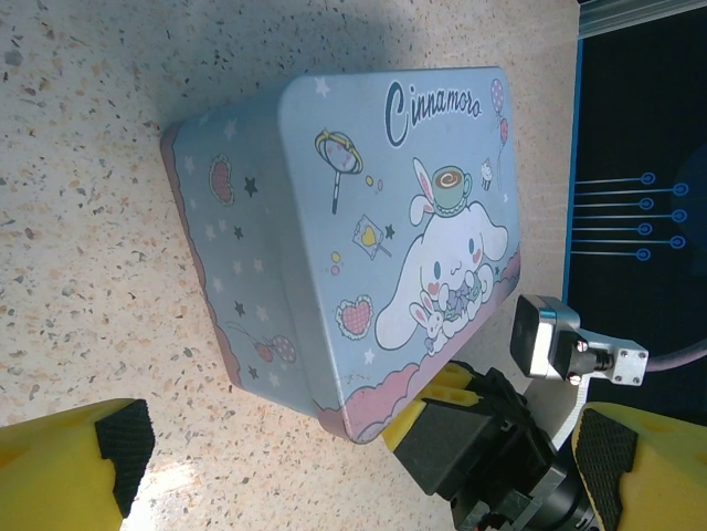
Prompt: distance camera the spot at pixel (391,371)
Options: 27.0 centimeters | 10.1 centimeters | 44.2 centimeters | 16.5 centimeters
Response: 16.5 centimeters

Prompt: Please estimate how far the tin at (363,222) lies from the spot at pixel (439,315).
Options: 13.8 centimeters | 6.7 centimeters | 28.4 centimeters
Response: 6.7 centimeters

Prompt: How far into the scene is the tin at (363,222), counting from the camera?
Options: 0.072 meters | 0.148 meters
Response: 0.148 meters

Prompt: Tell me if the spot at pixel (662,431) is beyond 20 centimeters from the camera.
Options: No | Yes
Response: No

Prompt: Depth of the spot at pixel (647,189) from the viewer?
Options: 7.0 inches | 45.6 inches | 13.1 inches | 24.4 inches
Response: 24.4 inches

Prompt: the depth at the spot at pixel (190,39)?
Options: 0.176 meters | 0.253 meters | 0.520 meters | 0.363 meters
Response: 0.176 meters

